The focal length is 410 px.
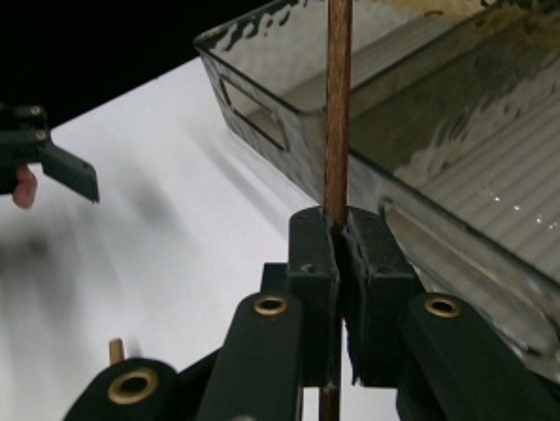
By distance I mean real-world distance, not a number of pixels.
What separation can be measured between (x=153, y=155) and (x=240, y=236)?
143 millimetres

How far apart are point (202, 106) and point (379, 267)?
0.359m

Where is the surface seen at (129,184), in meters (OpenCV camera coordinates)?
(-0.124, -0.022, 0.342)

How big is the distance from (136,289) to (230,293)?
2.59 inches

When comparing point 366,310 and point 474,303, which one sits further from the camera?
point 474,303

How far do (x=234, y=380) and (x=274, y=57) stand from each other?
339mm

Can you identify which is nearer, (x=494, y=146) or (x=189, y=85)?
(x=494, y=146)

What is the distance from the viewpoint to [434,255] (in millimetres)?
173

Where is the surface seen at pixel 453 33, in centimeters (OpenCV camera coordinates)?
(10.1, -10.3, 23.4)

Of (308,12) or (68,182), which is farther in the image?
(308,12)

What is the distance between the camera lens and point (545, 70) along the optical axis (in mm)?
268

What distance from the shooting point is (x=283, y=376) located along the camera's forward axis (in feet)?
0.171

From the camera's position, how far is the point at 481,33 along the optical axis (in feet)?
0.813

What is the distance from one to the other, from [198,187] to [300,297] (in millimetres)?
255

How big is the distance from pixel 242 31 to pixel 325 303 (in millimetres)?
303

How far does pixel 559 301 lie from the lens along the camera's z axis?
118 mm

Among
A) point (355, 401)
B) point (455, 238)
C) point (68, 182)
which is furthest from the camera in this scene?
point (68, 182)

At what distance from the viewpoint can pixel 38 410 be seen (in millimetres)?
219

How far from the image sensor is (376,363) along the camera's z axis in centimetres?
7.3

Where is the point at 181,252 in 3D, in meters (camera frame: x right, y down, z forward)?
(-0.065, 0.027, 0.273)

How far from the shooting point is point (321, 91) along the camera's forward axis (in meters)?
0.363

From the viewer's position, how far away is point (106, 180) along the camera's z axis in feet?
1.164

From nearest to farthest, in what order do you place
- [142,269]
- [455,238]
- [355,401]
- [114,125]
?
[455,238], [355,401], [142,269], [114,125]
